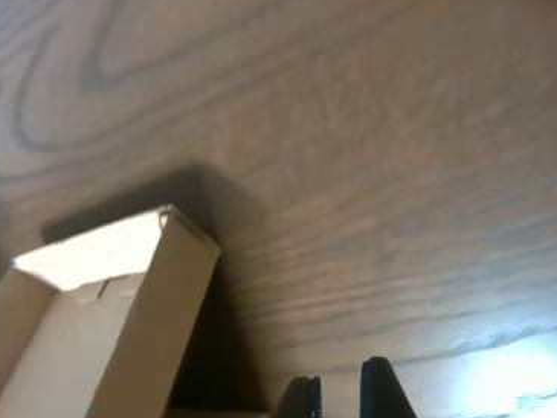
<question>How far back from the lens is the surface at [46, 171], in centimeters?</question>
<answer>37.7cm</answer>
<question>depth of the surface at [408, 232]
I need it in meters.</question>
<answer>0.204m</answer>
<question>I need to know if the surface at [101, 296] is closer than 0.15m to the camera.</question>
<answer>No</answer>
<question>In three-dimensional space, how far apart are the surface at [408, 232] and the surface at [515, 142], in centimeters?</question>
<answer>5.6cm</answer>
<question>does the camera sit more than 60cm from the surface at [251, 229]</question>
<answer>No</answer>
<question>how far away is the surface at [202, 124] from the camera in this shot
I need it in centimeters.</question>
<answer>26.7cm</answer>
